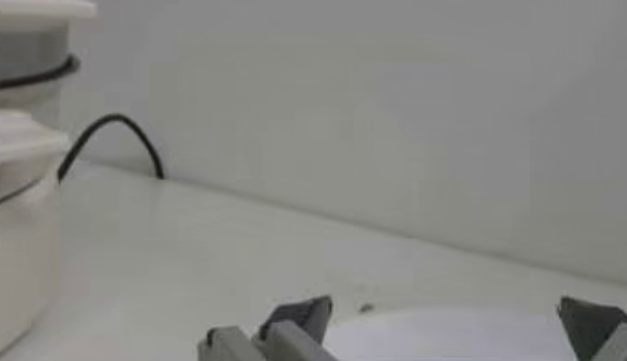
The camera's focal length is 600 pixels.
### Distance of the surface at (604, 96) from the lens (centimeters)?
47.2

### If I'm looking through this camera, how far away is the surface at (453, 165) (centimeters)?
53.9

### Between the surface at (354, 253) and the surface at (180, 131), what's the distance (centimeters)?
24.1

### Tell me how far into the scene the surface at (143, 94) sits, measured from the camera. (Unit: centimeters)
65.5

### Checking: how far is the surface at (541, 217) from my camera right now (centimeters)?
51.7

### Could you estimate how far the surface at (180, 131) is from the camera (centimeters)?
64.8

